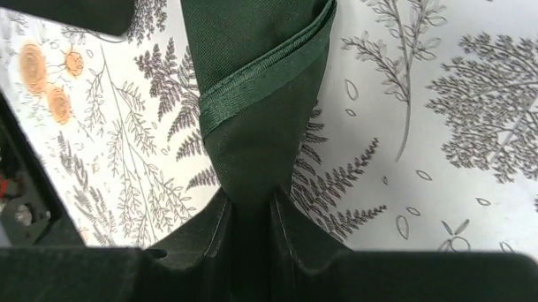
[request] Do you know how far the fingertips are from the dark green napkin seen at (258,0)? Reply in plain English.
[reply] Estimated at 7.7 cm.
